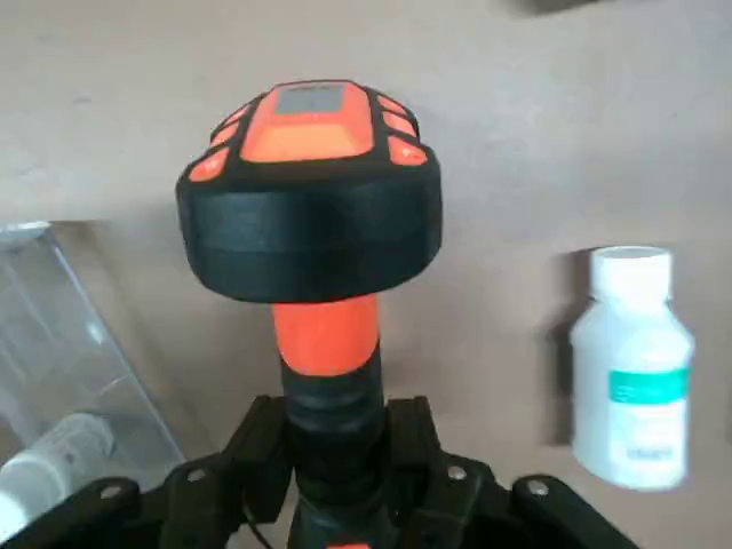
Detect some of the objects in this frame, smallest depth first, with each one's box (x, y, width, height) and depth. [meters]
- white plastic bottle: [572, 246, 122, 245], 0.177 m
- white plastic bottle: [0, 413, 114, 130], 0.207 m
- clear plastic bin: [0, 223, 183, 267], 0.223 m

